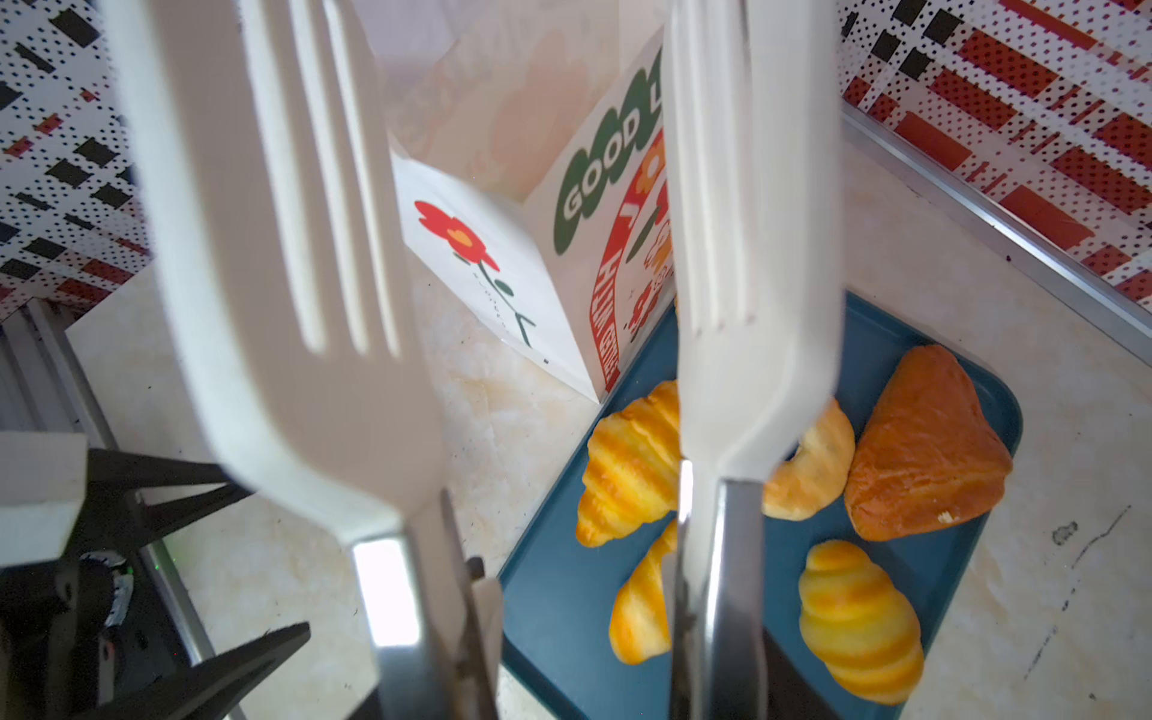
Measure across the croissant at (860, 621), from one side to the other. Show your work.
Real size ≈ 6.5 cm
Edge pixels: (818, 657), (898, 591)
Size in pixels = √((898 - 818)² + (657 - 591)²) = 104 px
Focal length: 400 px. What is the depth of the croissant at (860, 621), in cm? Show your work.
Distance from the camera = focal length × real size / size in pixels = 400 × 6.5 / 104 = 25.0 cm
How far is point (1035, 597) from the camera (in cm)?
28.8
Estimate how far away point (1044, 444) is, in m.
0.312
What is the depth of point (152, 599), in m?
0.338
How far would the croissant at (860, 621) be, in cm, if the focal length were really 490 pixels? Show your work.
Distance from the camera = focal length × real size / size in pixels = 490 × 6.5 / 104 = 30.6 cm
